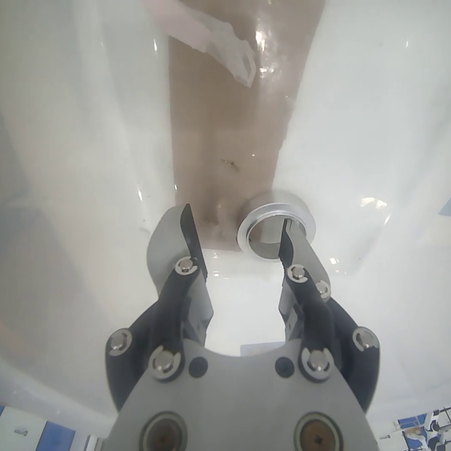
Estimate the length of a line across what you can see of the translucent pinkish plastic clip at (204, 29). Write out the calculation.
True size ≈ 1.4 cm
Edge pixels: (193, 48), (212, 17)
Size in the image = √((212 − 193)² + (48 − 17)²) = 36 px
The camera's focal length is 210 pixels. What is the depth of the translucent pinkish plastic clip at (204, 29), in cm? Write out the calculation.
Depth = focal length × true size ÷ size in the image = 210 × 1.4 ÷ 36 = 8.2 cm
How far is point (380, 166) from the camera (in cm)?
11.8
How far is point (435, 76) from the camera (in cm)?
9.0
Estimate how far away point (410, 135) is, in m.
0.107
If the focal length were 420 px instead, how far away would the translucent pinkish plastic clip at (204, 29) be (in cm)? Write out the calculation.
Depth = focal length × true size ÷ size in the image = 420 × 1.4 ÷ 36 = 16.3 cm
